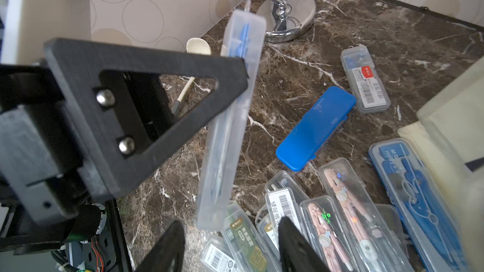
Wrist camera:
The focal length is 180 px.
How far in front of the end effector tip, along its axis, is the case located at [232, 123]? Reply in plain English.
To be level with the case located at [232, 123], the gripper must still advance 2.8 centimetres.
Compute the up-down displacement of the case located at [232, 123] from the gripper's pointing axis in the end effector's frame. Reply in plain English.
The vertical component of the case located at [232, 123]'s offset from the gripper axis, in the wrist image, is 4.5 centimetres up.
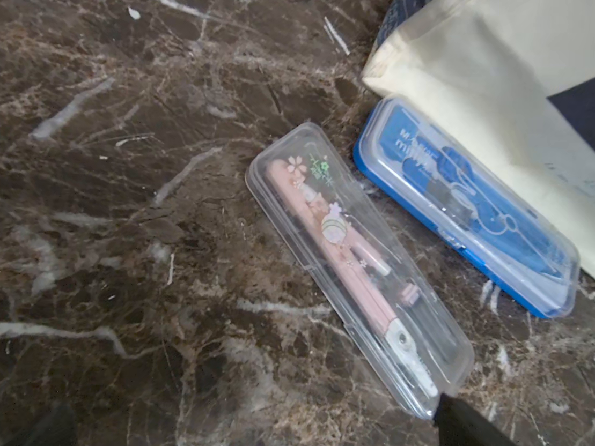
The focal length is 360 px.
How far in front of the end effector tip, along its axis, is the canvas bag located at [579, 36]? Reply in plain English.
To be level with the canvas bag located at [579, 36], the gripper must still advance 10.0 centimetres.
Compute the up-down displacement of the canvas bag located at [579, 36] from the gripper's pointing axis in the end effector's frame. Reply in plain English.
The vertical component of the canvas bag located at [579, 36]'s offset from the gripper axis, in the wrist image, is 8.3 centimetres up.
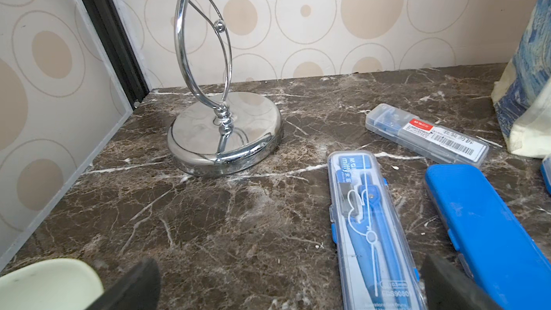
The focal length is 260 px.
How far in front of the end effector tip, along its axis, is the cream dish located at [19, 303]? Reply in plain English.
To be level with the cream dish located at [19, 303], the gripper must still advance 3.2 centimetres.
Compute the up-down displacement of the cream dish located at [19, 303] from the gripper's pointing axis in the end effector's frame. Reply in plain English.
The vertical component of the cream dish located at [19, 303]'s offset from the gripper axis, in the wrist image, is 7.2 centimetres down.
